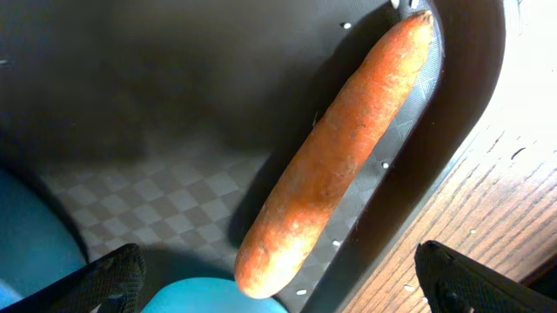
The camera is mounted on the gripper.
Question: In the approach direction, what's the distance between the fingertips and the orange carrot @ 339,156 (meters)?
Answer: Still 0.015 meters.

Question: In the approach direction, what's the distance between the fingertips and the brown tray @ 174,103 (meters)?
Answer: Still 0.042 meters.

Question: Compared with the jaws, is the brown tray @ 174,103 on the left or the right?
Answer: The brown tray @ 174,103? left.

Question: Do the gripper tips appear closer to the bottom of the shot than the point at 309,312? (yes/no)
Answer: No.

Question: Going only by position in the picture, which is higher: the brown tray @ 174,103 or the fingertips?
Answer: In the picture, the brown tray @ 174,103 appears higher than the fingertips.

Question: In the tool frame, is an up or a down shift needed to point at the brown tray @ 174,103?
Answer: Go up.

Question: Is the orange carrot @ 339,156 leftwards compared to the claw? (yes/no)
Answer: no

